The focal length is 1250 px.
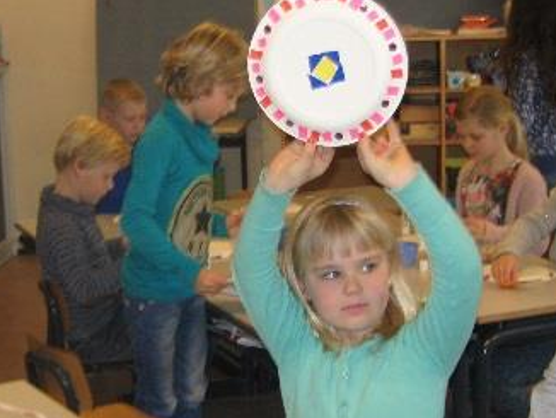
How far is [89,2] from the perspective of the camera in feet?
25.9

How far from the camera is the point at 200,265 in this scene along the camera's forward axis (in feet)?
11.7

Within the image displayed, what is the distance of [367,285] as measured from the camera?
2.16 metres

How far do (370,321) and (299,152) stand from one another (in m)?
0.34

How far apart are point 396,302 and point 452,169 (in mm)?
5705

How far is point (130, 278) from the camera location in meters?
3.65

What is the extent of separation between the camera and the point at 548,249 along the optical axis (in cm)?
411

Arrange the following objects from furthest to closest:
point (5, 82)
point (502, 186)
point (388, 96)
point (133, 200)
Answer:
point (5, 82)
point (502, 186)
point (133, 200)
point (388, 96)

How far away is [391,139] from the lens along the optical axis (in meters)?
2.03

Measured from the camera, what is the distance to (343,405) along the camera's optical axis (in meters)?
2.13

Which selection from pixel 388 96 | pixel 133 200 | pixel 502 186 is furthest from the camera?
pixel 502 186

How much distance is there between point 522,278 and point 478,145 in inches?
27.5

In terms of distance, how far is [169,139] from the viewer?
3.54m

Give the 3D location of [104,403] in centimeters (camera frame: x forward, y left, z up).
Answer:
(376, 52, -59)

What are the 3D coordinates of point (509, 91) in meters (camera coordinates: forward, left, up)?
(5.32, -0.95, 0.49)

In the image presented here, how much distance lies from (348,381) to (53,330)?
189cm

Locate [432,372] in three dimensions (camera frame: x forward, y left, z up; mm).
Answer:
(2128, -258, -275)

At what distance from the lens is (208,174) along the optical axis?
374 centimetres

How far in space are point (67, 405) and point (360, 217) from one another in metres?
1.26

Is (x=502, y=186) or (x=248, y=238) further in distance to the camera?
(x=502, y=186)

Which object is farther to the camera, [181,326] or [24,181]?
[24,181]

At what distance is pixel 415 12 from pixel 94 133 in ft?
14.5
